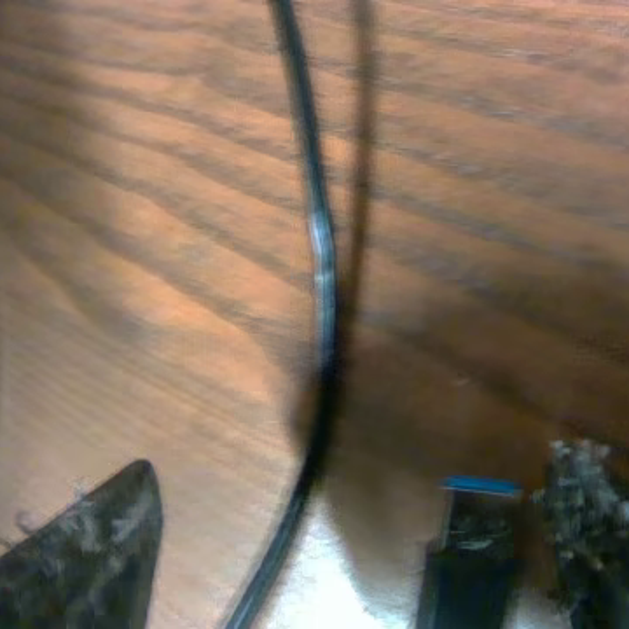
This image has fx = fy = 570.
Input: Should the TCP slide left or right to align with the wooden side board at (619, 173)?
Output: Right
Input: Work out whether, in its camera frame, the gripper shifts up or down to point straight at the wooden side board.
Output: Up
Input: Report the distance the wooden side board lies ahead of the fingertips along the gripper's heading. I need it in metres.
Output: 0.027 metres
